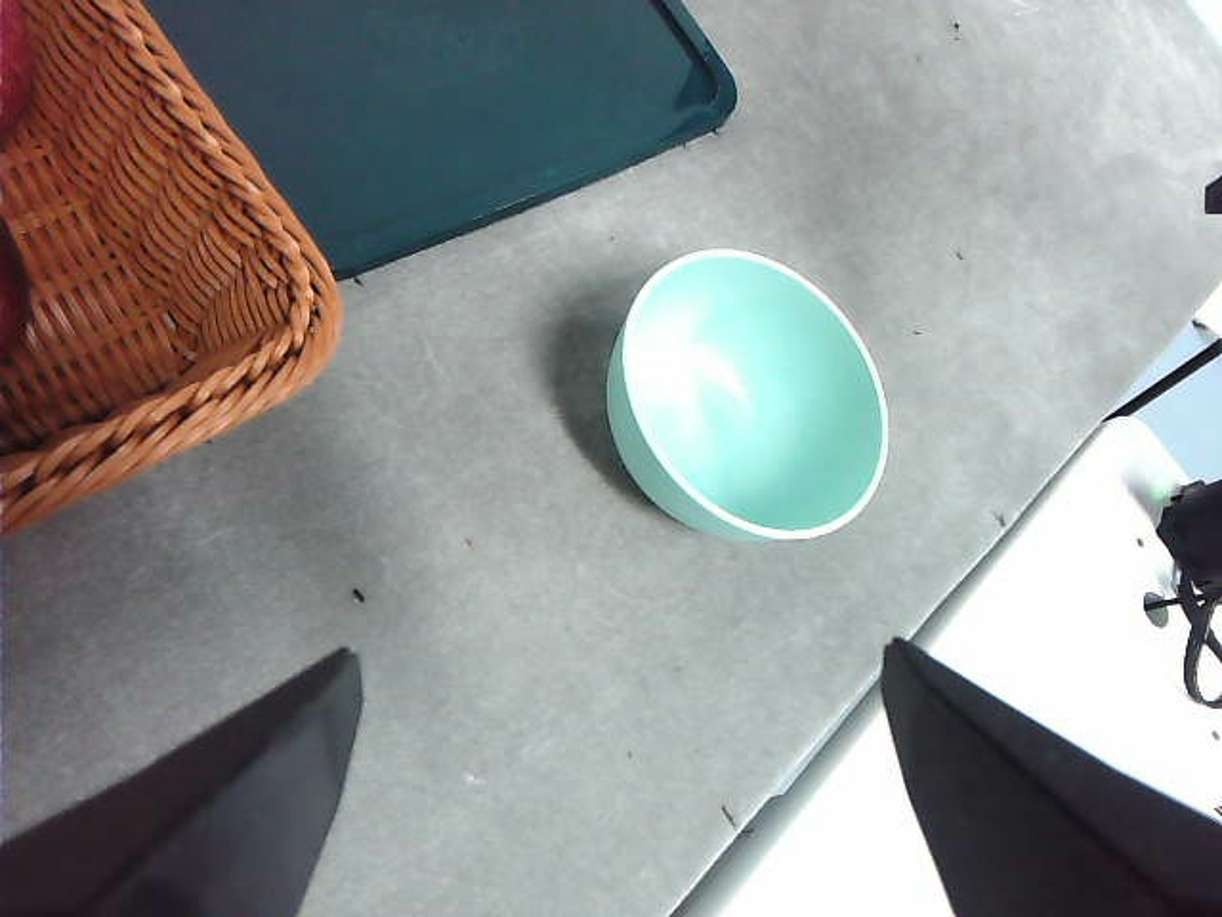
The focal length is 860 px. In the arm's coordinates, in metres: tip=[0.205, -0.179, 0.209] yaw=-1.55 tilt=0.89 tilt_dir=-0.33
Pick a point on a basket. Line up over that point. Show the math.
Basket: pixel (134, 287)
Going straight down, the gripper lands at: (404, 795)
Gap right in the picture ≈ -0.109 m
Gap up in the picture ≈ 0.153 m
Picture right, in the arm's axes = (cos(yaw), sin(yaw)) = (cos(-1.55), sin(-1.55)) = (0.021, -1.000)
Picture up, in the arm's axes = (-sin(yaw), cos(yaw)) = (1.000, 0.021)
Move = gap right × picture right + gap up × picture up = -0.109 × (0.021, -1.000) + 0.153 × (1.000, 0.021) = (0.151, 0.112) m
Goal = tip + move = (0.205, -0.179) + (0.151, 0.112) = (0.356, -0.067) m
Distance to move = √(0.151² + 0.112²) = 0.188 m
Lined up before the move (within 0.02 m)? 0.188 ≥ 0.02, so no
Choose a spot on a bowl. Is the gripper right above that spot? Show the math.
Bowl: pixel (755, 392)
Going straight down, the gripper lands at: (404, 795)
Gap right in the picture ≈ 0.138 m
Gap up in the picture ≈ 0.174 m
Picture right, in the arm's axes = (cos(yaw), sin(yaw)) = (cos(-1.55), sin(-1.55)) = (0.021, -1.000)
Picture up, in the arm's axes = (-sin(yaw), cos(yaw)) = (1.000, 0.021)
Move = gap right × picture right + gap up × picture up = 0.138 × (0.021, -1.000) + 0.174 × (1.000, 0.021) = (0.177, -0.134) m
Goal = tip + move = (0.205, -0.179) + (0.177, -0.134) = (0.382, -0.313) m
Distance to move = √(0.177² + (-0.134)²) = 0.222 m
Lined up (within 0.02 m)? 0.222 ≥ 0.02, so no
